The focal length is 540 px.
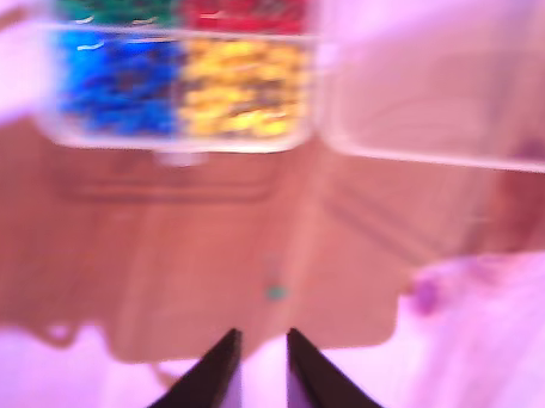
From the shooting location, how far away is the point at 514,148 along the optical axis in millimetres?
161

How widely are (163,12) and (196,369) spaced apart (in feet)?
0.270

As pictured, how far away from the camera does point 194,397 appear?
94 millimetres

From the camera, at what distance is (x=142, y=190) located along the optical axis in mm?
149

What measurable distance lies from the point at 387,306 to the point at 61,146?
10.6 cm

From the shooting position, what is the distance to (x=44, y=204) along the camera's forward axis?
5.76 inches

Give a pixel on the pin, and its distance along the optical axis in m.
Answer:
(277, 292), 0.162 m

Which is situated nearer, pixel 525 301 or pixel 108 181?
pixel 108 181

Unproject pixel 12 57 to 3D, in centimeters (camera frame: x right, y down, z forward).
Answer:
(-6.5, -3.7, 13.7)

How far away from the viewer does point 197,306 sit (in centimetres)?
15.9

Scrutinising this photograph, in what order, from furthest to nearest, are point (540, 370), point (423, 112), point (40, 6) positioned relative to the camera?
point (540, 370), point (423, 112), point (40, 6)

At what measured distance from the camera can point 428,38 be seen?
0.150 metres

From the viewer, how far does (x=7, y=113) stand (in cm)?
14.0

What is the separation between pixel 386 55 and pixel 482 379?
0.360 feet

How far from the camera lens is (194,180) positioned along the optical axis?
0.150 meters

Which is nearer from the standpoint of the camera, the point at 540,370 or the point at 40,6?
the point at 40,6

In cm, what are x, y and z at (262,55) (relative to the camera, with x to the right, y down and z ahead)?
(-0.3, -3.7, 13.6)

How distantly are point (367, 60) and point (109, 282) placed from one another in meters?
0.095
